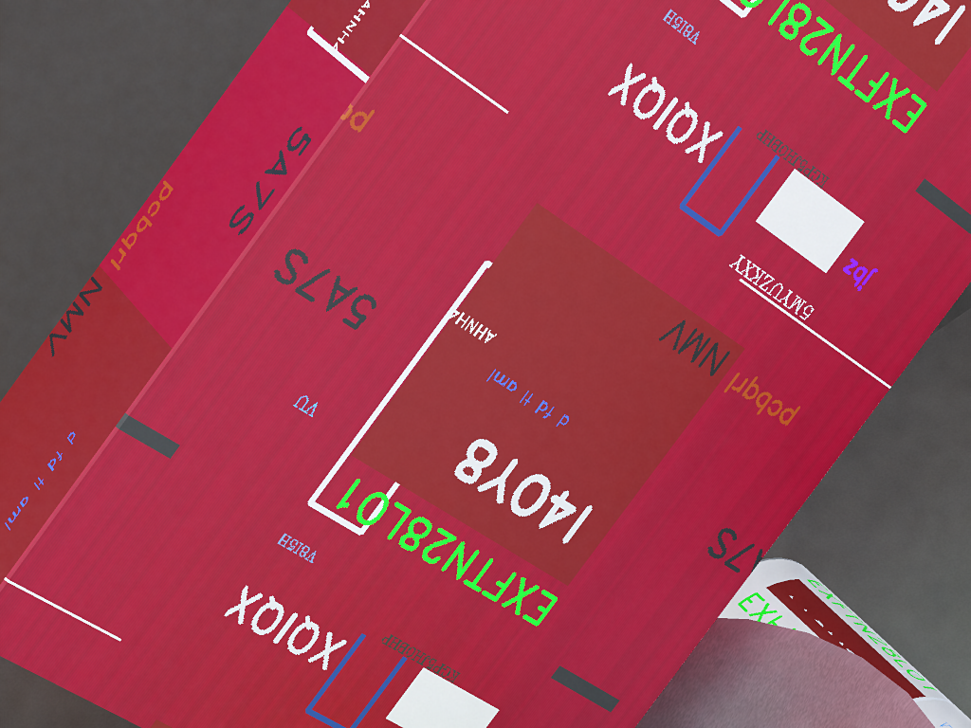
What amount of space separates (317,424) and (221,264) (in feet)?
0.17

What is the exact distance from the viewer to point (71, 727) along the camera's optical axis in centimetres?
105.0

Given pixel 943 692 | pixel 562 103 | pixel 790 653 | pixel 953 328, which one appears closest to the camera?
pixel 562 103

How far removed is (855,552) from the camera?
115.1cm

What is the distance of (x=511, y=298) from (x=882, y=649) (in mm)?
272

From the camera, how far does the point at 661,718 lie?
933 millimetres

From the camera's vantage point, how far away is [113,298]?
0.82m

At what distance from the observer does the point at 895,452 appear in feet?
3.87

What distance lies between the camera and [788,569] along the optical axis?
1.07 metres

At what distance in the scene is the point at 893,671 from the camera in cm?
103.2

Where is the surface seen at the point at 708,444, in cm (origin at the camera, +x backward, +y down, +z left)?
(-87.5, 2.2, -6.1)

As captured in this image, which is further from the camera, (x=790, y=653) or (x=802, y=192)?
(x=790, y=653)

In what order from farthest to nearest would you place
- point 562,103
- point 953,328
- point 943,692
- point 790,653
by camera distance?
1. point 953,328
2. point 943,692
3. point 790,653
4. point 562,103

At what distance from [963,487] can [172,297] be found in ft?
1.46

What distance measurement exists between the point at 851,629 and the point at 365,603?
0.25 m

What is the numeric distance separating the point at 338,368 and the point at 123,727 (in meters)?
0.29

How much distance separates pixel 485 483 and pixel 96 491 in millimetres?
110

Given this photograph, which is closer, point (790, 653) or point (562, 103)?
point (562, 103)

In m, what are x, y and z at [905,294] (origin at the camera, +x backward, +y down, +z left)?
(-0.883, -0.019, -0.116)

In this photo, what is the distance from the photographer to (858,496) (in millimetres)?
1168

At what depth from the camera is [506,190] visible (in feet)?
2.67

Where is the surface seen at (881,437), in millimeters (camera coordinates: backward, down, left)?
(-1184, 27, -147)

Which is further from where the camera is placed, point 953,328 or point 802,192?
point 953,328
